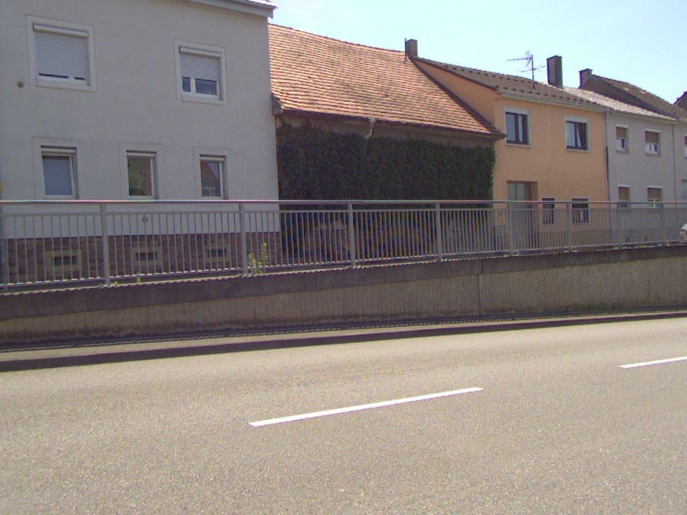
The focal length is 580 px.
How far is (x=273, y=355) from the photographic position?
8.35 metres

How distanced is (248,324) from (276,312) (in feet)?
2.09

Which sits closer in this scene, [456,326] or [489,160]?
[456,326]

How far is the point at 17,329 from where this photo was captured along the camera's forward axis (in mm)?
7915

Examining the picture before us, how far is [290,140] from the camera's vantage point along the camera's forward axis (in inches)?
715

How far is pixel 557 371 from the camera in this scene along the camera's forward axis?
26.2 ft

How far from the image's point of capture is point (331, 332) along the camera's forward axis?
10133mm

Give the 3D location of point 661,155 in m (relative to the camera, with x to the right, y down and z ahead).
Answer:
(17.81, -5.54, 35.66)

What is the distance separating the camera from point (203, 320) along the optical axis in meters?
9.77

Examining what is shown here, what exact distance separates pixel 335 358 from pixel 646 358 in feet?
15.3

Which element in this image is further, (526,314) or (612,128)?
(612,128)

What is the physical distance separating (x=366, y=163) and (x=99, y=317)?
1316cm

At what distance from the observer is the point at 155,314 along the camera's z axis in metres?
9.24

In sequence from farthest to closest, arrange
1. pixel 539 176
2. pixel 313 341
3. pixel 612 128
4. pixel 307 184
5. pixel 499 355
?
pixel 612 128 > pixel 539 176 > pixel 307 184 > pixel 313 341 > pixel 499 355

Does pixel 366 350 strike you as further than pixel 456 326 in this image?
No

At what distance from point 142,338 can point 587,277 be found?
1283 cm

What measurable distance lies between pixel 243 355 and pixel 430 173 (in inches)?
610

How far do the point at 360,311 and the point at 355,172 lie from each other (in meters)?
8.90

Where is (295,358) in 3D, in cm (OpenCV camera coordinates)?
(-69, 137, 820)

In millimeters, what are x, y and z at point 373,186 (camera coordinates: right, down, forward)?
(952, -2367, 20472)

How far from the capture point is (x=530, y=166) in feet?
89.8

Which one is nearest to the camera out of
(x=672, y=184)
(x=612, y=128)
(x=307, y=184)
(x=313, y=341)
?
(x=313, y=341)

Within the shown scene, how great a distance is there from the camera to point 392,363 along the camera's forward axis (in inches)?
319
